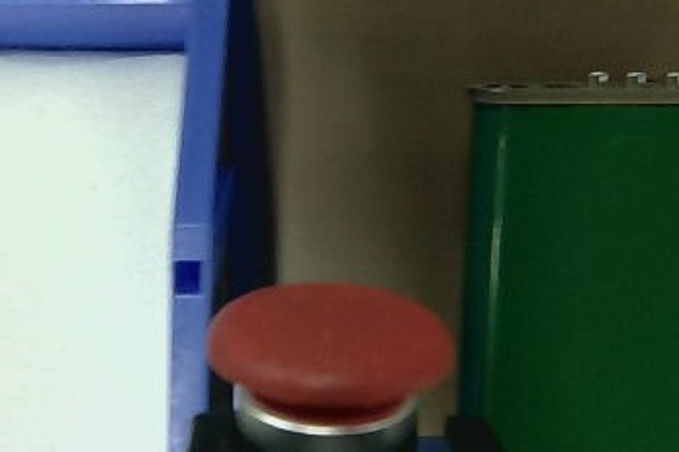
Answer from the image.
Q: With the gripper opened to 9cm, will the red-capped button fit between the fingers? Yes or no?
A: yes
